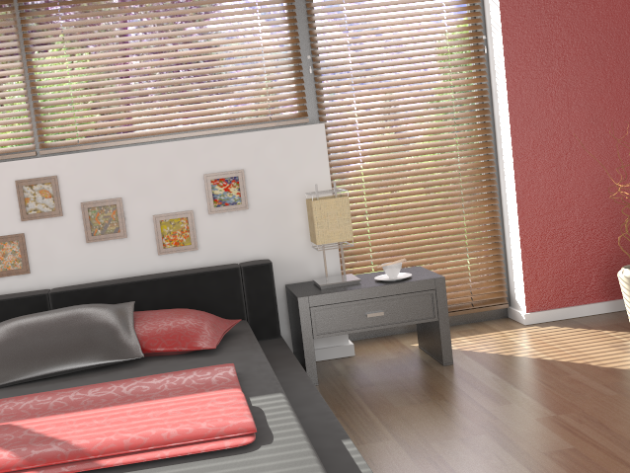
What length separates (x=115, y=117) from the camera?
4.49m

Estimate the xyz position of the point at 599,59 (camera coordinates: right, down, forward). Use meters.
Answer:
(1.50, -0.93, 4.73)

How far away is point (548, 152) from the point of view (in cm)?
473

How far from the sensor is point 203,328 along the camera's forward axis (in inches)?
145

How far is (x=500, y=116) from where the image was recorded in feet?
15.7

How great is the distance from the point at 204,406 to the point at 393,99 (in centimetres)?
250

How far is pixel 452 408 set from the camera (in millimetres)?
3550

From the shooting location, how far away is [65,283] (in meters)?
4.25

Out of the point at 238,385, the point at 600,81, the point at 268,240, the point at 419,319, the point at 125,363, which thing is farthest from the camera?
the point at 600,81

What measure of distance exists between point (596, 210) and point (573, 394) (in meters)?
1.54

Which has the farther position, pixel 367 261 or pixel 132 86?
pixel 367 261

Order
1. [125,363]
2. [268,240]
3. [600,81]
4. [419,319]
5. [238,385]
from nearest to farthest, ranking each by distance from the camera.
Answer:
1. [238,385]
2. [125,363]
3. [419,319]
4. [268,240]
5. [600,81]

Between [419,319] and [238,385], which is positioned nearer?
[238,385]

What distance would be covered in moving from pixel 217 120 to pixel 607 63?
82.1 inches

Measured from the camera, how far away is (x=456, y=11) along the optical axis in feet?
15.6

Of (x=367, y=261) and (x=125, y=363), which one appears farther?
(x=367, y=261)

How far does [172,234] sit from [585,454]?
223cm

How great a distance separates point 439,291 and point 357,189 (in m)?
0.87

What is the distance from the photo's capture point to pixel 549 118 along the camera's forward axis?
186 inches

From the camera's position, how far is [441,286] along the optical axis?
4.12 metres

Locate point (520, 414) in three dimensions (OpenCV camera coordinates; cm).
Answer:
(79, 68, 340)

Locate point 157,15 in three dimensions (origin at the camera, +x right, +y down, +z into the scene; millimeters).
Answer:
(-810, -1138, 4475)

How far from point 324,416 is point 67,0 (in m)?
2.66
